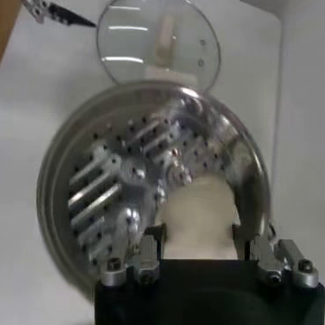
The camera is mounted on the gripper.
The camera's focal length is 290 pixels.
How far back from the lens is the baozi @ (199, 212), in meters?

roughly 0.239 meters

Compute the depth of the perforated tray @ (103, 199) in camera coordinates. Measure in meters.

roughly 0.411 meters

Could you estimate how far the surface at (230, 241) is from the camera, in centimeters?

roughly 23.2 centimeters

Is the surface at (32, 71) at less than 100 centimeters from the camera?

yes

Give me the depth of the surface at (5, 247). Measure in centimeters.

roughly 50.7 centimeters

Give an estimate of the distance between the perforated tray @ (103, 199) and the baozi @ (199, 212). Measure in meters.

roughly 0.205 meters

